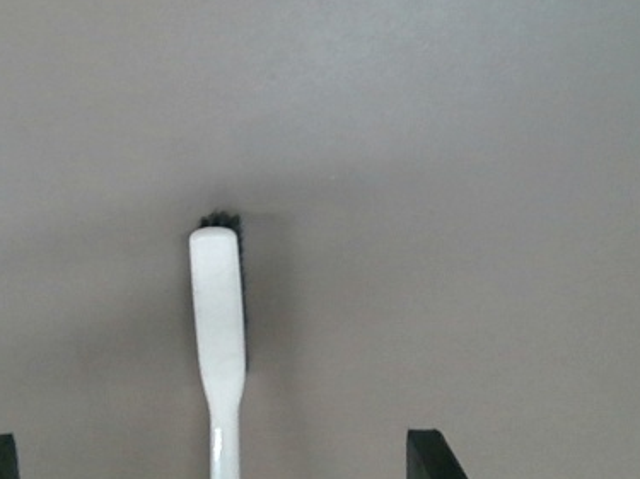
- I'd like to know the distance between the bare table at pixel (x=524, y=96) and the brush at pixel (x=217, y=355). (in cm) Digits only.
= 32.7
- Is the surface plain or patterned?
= Plain, with no pattern
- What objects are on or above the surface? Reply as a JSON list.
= ["brush", "gripper fingers"]
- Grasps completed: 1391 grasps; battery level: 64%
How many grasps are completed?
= 1391 grasps have been completed.
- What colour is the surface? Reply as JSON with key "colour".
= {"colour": "grey"}
